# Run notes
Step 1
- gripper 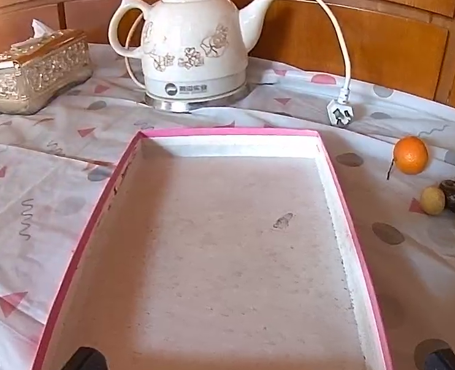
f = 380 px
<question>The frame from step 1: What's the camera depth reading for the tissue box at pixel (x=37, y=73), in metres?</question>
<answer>0.536 metres</answer>
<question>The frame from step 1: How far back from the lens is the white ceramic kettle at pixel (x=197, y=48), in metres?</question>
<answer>0.456 metres</answer>
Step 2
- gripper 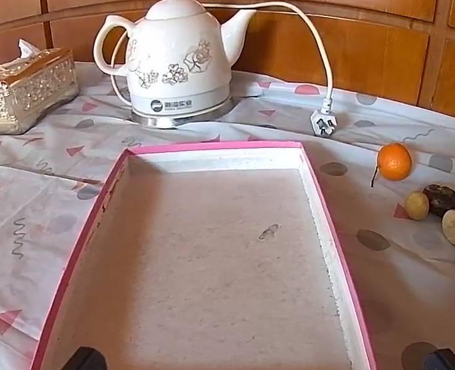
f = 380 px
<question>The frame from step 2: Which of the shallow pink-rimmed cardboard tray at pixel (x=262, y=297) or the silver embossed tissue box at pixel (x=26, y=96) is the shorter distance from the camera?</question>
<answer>the shallow pink-rimmed cardboard tray</answer>
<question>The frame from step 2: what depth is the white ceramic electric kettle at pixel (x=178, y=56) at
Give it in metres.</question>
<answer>0.463 metres</answer>
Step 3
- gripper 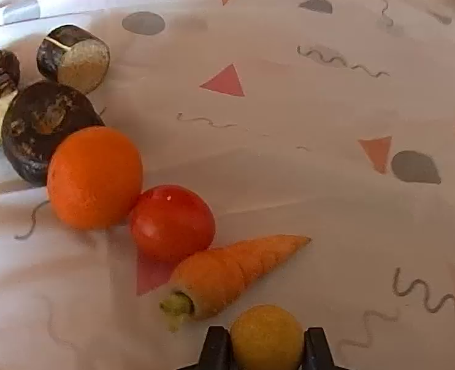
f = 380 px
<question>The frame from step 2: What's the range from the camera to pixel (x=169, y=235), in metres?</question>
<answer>0.307 metres</answer>
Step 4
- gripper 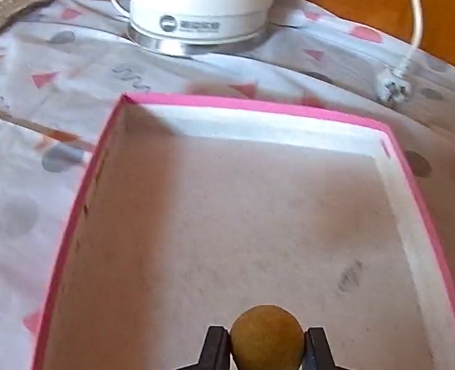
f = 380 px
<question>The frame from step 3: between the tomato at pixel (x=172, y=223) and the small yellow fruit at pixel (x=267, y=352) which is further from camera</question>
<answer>the tomato</answer>
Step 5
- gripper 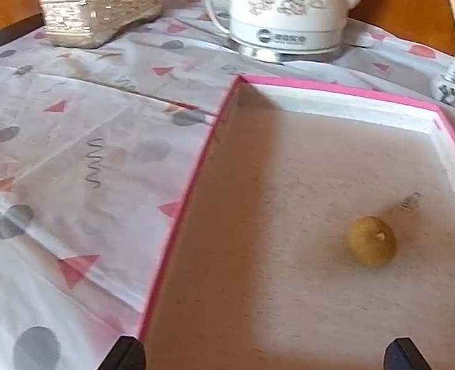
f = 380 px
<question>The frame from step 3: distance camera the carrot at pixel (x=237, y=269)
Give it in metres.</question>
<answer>0.129 metres</answer>
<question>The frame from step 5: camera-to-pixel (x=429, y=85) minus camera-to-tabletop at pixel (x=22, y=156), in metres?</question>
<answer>0.120 metres</answer>
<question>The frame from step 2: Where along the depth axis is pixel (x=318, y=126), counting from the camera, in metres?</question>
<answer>0.473 metres</answer>
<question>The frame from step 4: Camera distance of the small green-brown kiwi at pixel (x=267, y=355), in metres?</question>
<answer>0.097 metres</answer>
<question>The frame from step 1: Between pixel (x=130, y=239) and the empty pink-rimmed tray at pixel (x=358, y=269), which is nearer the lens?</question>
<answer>the empty pink-rimmed tray at pixel (x=358, y=269)</answer>
